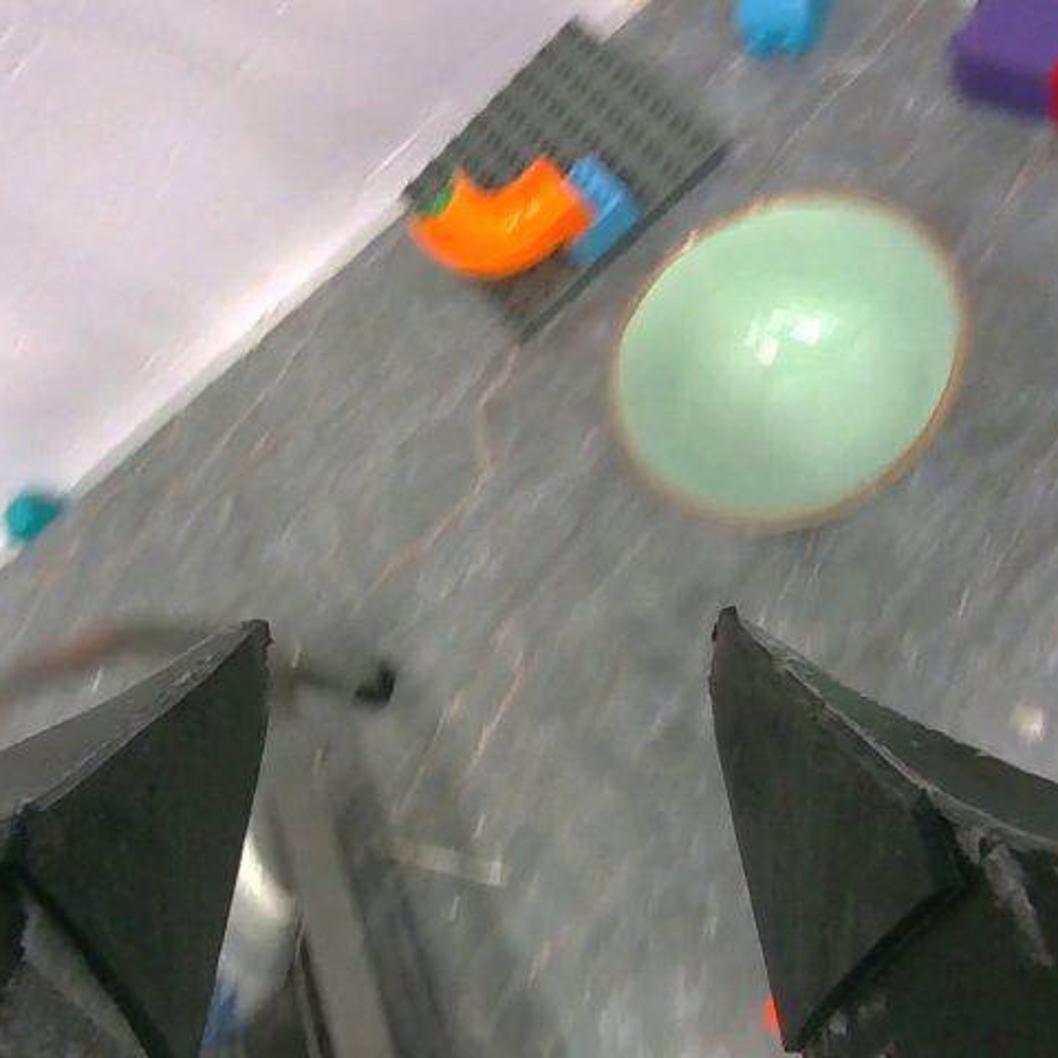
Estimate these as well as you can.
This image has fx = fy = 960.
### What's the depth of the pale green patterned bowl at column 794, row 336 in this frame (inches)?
13.6

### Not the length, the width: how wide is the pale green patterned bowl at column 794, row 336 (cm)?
11.9

